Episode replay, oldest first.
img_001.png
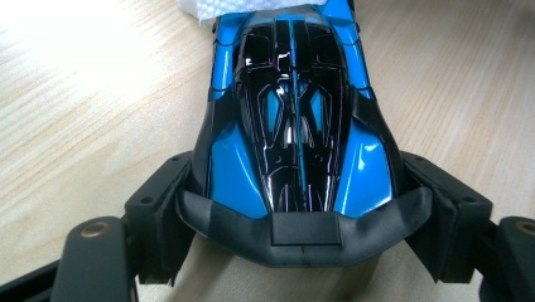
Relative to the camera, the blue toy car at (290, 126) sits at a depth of 7.9cm.
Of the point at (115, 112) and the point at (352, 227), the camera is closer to the point at (352, 227).
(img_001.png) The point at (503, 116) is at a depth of 12.8cm.
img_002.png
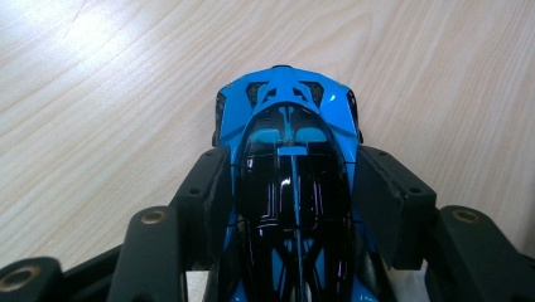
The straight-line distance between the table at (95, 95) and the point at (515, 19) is 28.8cm.
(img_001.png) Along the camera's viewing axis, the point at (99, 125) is 12.4cm out.
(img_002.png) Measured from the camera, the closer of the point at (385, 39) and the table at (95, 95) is the table at (95, 95).
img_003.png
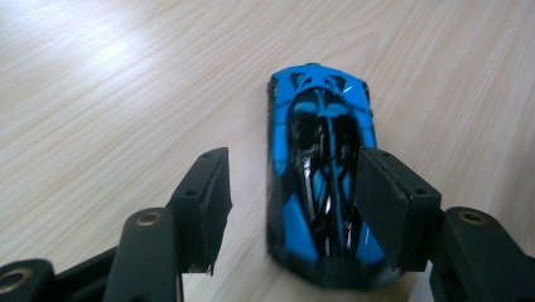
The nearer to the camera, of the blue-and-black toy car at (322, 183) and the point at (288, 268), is the point at (288, 268).
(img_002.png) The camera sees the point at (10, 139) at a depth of 14.5cm.
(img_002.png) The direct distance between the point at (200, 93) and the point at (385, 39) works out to 12.8cm.
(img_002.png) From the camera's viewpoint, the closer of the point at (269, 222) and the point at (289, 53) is the point at (269, 222).
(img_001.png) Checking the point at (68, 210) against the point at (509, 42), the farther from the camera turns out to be the point at (509, 42).
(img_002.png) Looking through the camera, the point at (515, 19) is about 19.5cm away.
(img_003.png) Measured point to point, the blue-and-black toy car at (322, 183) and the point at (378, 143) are 7.4cm apart.
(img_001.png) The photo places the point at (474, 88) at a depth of 13.7cm.
